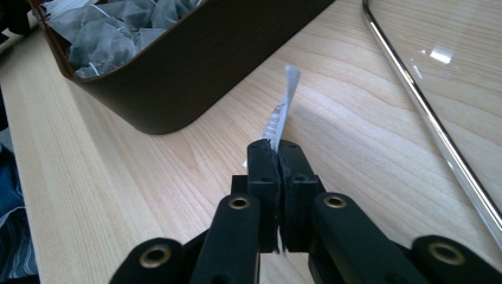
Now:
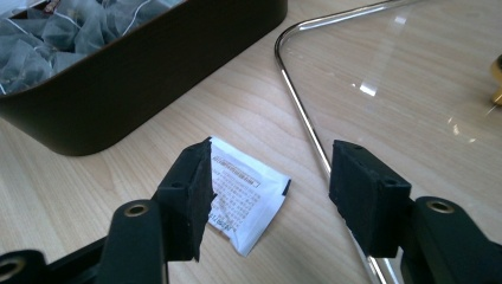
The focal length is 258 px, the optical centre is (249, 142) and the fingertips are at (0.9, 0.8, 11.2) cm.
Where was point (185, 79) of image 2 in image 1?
[260, 49]
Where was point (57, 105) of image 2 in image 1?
[142, 84]
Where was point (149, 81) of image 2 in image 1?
[225, 53]
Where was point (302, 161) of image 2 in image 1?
[407, 134]
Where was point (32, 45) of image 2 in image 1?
[116, 27]
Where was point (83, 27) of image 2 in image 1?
[159, 3]
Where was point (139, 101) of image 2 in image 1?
[215, 75]
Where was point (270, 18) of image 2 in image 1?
out of view
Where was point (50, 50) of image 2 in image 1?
[130, 30]
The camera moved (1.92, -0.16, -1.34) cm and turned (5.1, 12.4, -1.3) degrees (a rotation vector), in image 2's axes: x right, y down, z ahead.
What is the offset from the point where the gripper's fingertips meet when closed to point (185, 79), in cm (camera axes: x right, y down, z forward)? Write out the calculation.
Same point in image 1: (260, 49)
Lens distortion: small
Without the rotation = (260, 49) rotated by (-5.1, -12.4, 1.3) degrees = (206, 73)
Disparity in x = 206 − 185 = 21 px
Pixels from centre = 206 − 249 = -43 px
Depth = (focal length × move right − pixels from centre × move ahead) / disparity = (258 × 1.92 − (-43) × (-1.34)) / 21 = (495.36 − 57.62) / 21 = 437.74 / 21 = 20.8 cm
Right of the camera = (x − centre x) × depth / focal length = (185 − 249) × 20.8 / 258 = -5.2 cm
Down from the camera = (y − centre y) × depth / focal length = (79 − 142) × 20.8 / 258 = -5.1 cm
From the fingertips = (right, down, depth) − fingertips = (-5.2, -5.1, 20.8) − (0.9, 0.8, 11.2) = (-6.1, -5.9, 9.6) cm
Is that point where the fingertips would close? no
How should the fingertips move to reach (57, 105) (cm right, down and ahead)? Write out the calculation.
Same point in image 1: (142, 84)
Lens distortion: small, but the parallax is too slight for a reliable depth
Depth ≈ 14.6 cm
Right of the camera = (x − centre x) × depth / focal length = (57 − 249) × 14.6 / 258 = -10.9 cm
Down from the camera = (y − centre y) × depth / focal length = (105 − 142) × 14.6 / 258 = -2.1 cm
From the fingertips = (right, down, depth) − fingertips = (-10.9, -2.1, 14.6) − (0.9, 0.8, 11.2) = (-11.8, -2.9, 3.4) cm
Is that point where the fingertips would close? no
